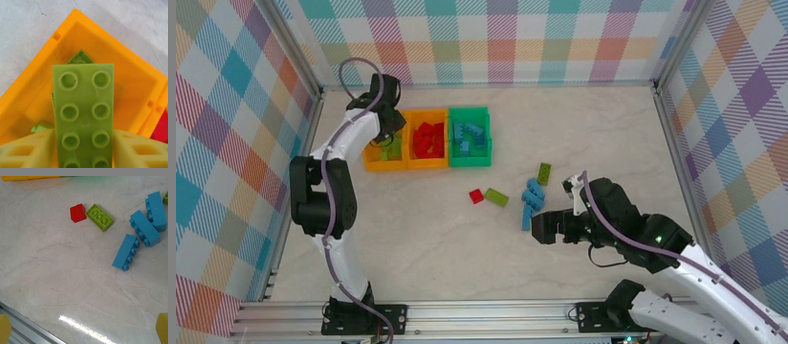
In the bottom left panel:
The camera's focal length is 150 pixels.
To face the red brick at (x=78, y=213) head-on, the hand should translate 0.8 centimeters left and 3.3 centimeters up.
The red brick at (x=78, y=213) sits 33.5 centimeters from the camera.
